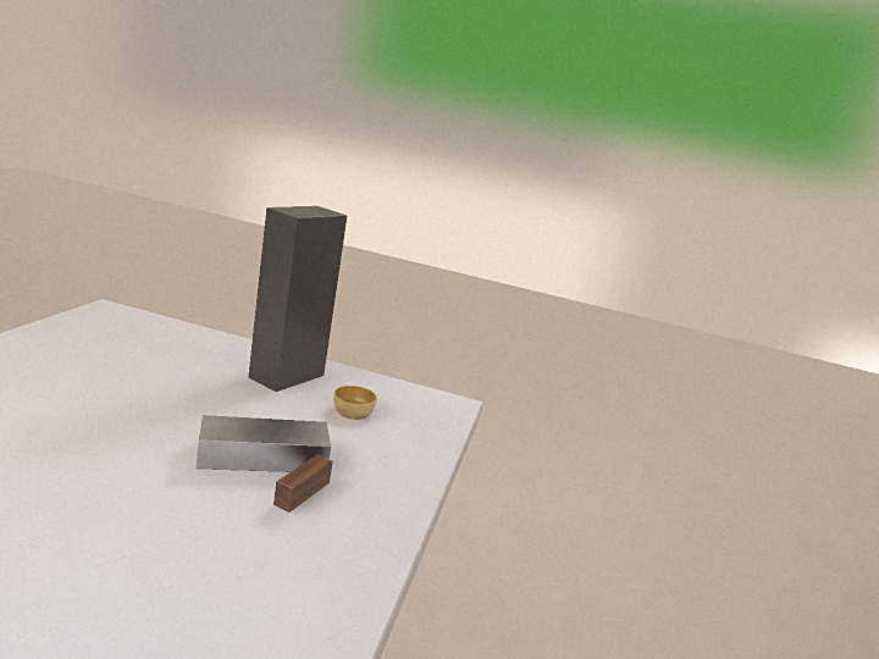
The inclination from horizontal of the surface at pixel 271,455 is 90 degrees.
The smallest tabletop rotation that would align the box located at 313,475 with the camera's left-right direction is 65 degrees.
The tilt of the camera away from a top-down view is 72 degrees.
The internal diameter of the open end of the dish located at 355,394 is 5.6 centimetres.
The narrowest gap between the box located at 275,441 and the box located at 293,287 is 14.7 centimetres.
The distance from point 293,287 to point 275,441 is 23.9 centimetres.
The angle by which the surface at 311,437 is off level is 0 degrees.
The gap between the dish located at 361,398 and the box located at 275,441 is 8.3 centimetres.
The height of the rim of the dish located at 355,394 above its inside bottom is 2.0 centimetres.
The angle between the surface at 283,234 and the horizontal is 90 degrees.
